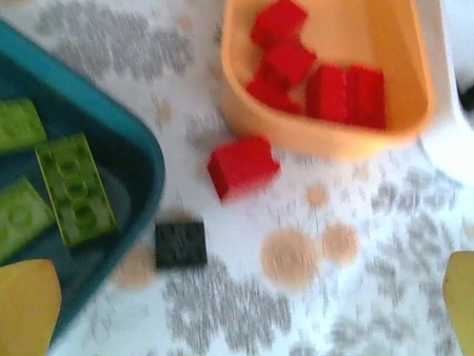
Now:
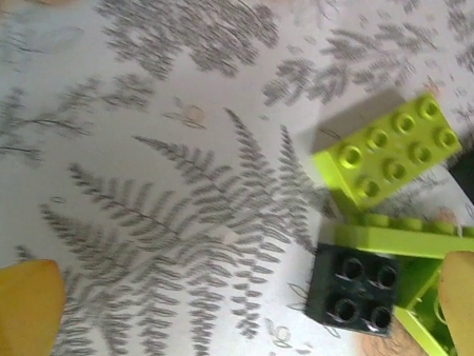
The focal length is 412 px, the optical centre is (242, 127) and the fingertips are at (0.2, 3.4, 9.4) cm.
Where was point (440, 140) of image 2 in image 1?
out of view
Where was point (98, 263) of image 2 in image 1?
out of view
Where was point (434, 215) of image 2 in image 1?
out of view
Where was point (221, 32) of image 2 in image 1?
[249, 317]
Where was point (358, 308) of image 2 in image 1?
out of view
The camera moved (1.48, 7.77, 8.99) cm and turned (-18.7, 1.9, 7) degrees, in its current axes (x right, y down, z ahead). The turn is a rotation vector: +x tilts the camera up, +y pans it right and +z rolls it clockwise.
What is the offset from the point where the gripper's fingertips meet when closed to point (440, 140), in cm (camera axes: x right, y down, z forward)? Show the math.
Match in image 1: out of view, so can't triangulate
Estimated depth ≈ 18.9 cm
Right of the camera = (x - centre x) · depth / focal length = (440 - 242) · 18.9 / 412 = 9.1 cm
Down from the camera = (y - centre y) · depth / focal length = (140 - 127) · 18.9 / 412 = 0.6 cm
Offset = (right, down, depth) - fingertips = (9.1, 0.6, 18.9) - (0.2, 3.4, 9.4) = (8.9, -2.8, 9.5) cm
Between the fingers? no
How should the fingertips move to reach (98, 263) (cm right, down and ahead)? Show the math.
Match in image 1: out of view, so can't triangulate
Estimated depth ≈ 16.7 cm
Right of the camera = (x - centre x) · depth / focal length = (98 - 242) · 16.7 / 412 = -5.8 cm
Down from the camera = (y - centre y) · depth / focal length = (263 - 127) · 16.7 / 412 = 5.5 cm
Offset = (right, down, depth) - fingertips = (-5.8, 5.5, 16.7) - (0.2, 3.4, 9.4) = (-6.0, 2.1, 7.3) cm
Between the fingers? no
